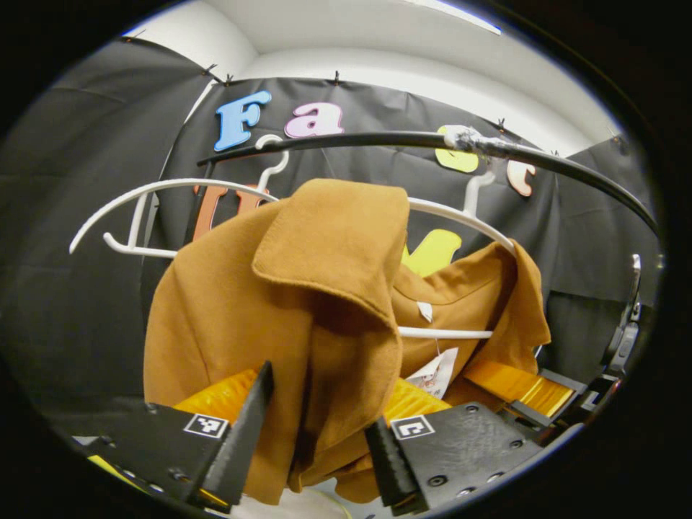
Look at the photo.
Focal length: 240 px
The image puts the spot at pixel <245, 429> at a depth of 2.3 inches.
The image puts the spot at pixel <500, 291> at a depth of 6.5 inches.
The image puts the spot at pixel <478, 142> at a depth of 5.0 inches.
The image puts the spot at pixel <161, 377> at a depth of 3.6 inches.
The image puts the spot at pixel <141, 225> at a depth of 23.1 inches.
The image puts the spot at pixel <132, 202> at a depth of 20.8 inches.
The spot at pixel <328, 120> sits 26.9 inches from the camera.
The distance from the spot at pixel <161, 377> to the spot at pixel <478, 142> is 11.1 inches.
